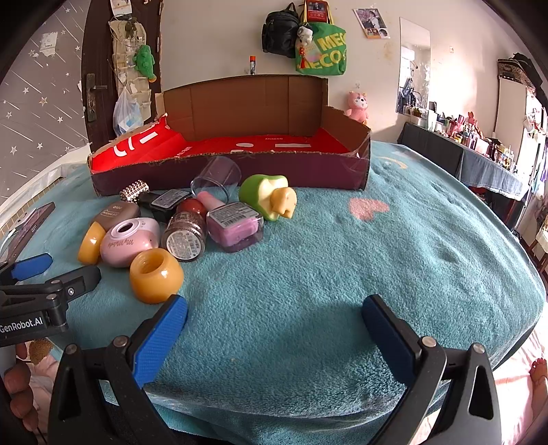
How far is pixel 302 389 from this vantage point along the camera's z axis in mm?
75

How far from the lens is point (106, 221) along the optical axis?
149 mm

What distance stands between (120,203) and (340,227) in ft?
0.714

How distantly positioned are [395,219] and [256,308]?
0.504 ft

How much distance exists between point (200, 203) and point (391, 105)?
1667 millimetres

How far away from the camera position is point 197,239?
13.1cm

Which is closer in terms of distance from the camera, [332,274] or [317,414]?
[317,414]

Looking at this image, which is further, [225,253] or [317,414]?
[225,253]

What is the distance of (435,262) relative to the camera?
0.133 m

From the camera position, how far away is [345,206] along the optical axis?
0.197 meters

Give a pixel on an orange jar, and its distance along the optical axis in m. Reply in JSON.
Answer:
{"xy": [156, 275], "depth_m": 0.105}

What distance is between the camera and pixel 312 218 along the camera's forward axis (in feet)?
0.585

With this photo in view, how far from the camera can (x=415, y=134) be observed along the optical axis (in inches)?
43.52

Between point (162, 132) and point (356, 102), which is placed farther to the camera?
point (356, 102)

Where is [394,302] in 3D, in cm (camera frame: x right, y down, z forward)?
(7.3, 3.9, 10.9)

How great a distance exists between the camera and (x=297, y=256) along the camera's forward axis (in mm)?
142

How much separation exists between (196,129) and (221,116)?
6.5cm

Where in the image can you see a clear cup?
[215, 176]

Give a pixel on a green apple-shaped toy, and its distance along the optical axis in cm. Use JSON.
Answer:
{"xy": [269, 196], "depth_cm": 15.6}

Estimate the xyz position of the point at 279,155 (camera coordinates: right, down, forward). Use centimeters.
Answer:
(0.5, -7.8, 18.9)
